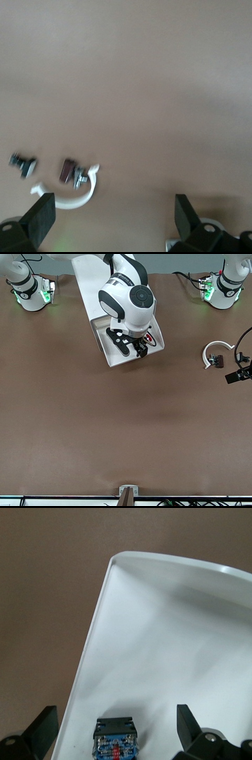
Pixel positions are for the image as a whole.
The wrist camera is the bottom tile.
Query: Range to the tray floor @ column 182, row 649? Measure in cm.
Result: About 18.9 cm from the camera.
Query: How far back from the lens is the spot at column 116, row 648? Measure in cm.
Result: Looks like 18.3 cm.
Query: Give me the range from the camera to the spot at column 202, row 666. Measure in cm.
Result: I'd estimate 19.1 cm.
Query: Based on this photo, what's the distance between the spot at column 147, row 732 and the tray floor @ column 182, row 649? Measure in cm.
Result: They're about 8.4 cm apart.
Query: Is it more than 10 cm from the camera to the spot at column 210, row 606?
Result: yes
